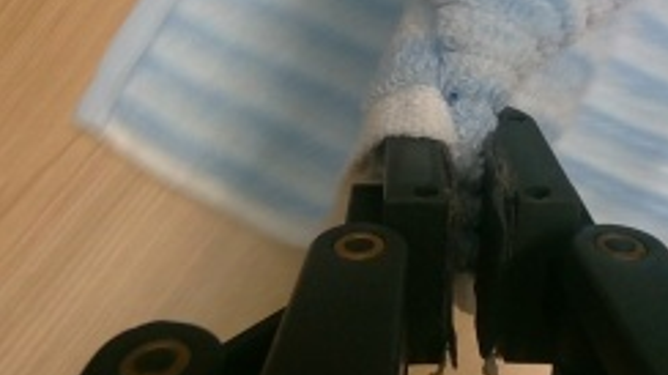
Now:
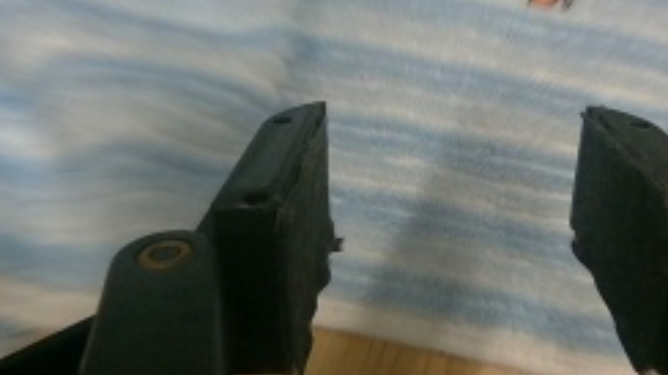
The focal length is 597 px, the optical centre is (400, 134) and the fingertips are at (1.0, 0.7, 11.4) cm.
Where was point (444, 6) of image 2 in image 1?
out of view
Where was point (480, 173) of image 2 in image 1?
out of view
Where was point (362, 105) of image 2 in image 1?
[646, 121]
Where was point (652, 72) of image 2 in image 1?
out of view
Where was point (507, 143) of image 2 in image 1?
out of view
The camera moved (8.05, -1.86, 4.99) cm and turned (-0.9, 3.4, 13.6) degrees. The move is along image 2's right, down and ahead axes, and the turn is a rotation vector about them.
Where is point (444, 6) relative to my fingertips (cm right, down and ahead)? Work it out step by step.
Match in image 1: out of view, so can't triangulate
Estimated depth ~ 16.7 cm
Right of the camera = (x - centre x) * depth / focal length = (444 - 400) * 16.7 / 597 = 1.2 cm
Down from the camera = (y - centre y) * depth / focal length = (6 - 134) * 16.7 / 597 = -3.6 cm
From the fingertips = (right, down, depth) - fingertips = (1.2, -3.6, 16.7) - (1.0, 0.7, 11.4) = (0.2, -4.3, 5.3) cm
If I closed now, would that point be between the fingertips? no
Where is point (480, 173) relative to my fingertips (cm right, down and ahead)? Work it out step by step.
Match in image 1: out of view, so can't triangulate
Estimated depth ~ 15.9 cm
Right of the camera = (x - centre x) * depth / focal length = (480 - 400) * 15.9 / 597 = 2.1 cm
Down from the camera = (y - centre y) * depth / focal length = (173 - 134) * 15.9 / 597 = 1.0 cm
From the fingertips = (right, down, depth) - fingertips = (2.1, 1.0, 15.9) - (1.0, 0.7, 11.4) = (1.1, 0.3, 4.5) cm
If I closed now, would that point be between the fingertips? no
